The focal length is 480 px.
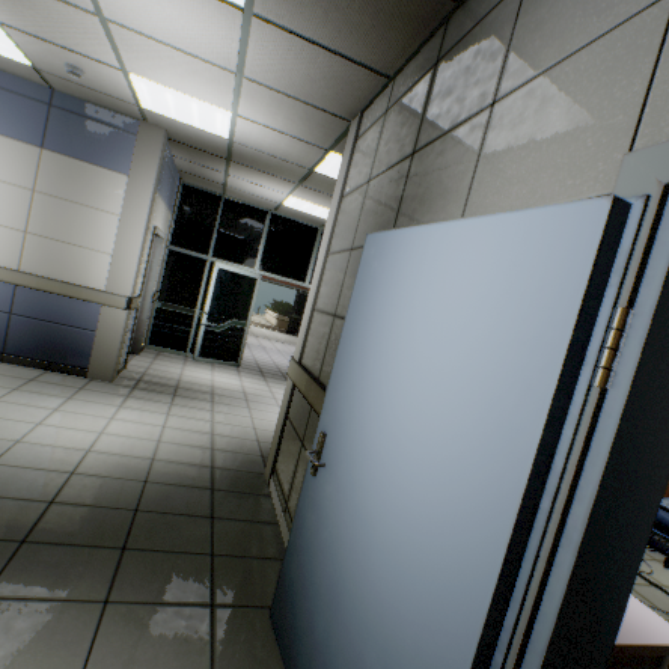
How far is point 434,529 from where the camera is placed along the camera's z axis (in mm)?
1331

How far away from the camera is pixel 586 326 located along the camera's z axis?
3.44ft

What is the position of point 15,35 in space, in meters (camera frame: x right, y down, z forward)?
(-2.80, -2.64, 4.83)

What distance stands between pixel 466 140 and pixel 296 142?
369cm

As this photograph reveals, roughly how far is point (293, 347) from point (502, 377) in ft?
54.4

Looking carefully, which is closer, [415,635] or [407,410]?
[415,635]

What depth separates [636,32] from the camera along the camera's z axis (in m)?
1.23

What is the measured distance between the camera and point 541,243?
1.20 metres

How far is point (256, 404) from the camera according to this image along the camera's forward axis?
7.34m

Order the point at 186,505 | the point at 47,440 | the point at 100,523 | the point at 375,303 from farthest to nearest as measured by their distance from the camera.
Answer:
the point at 47,440
the point at 186,505
the point at 100,523
the point at 375,303

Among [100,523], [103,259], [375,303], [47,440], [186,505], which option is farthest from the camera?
[103,259]

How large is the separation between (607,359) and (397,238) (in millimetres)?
1175

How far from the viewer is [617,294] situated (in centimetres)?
102

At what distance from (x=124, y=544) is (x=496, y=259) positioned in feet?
8.95

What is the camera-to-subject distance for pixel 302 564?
220 centimetres

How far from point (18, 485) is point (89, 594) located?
4.31 ft

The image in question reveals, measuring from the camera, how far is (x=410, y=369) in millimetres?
1675

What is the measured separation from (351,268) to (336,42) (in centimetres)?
140

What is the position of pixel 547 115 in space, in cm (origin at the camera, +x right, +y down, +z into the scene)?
(68, -69, 153)

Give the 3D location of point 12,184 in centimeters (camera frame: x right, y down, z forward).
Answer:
(-371, -172, 620)

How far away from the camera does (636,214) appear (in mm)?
1025

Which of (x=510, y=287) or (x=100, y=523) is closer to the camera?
(x=510, y=287)

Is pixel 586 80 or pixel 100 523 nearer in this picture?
pixel 586 80
